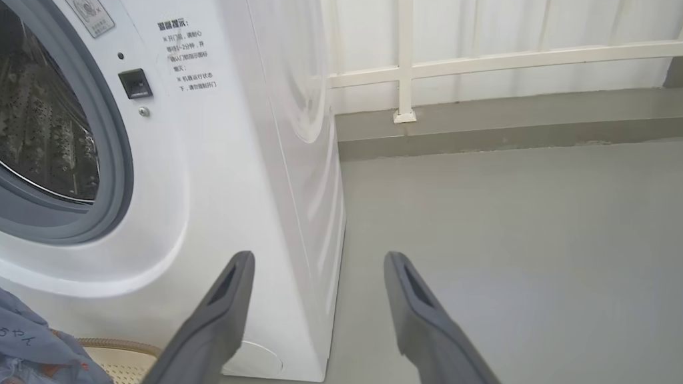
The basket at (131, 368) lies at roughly 17.0 inches from the camera.
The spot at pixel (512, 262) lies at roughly 25.5 inches from the camera.
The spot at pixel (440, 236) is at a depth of 28.9 inches.
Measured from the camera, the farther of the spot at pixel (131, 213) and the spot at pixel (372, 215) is the spot at pixel (372, 215).
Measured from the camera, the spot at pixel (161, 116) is 10.4 inches away.
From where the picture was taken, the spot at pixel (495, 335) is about 20.7 inches away.
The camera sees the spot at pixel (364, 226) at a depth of 31.1 inches.
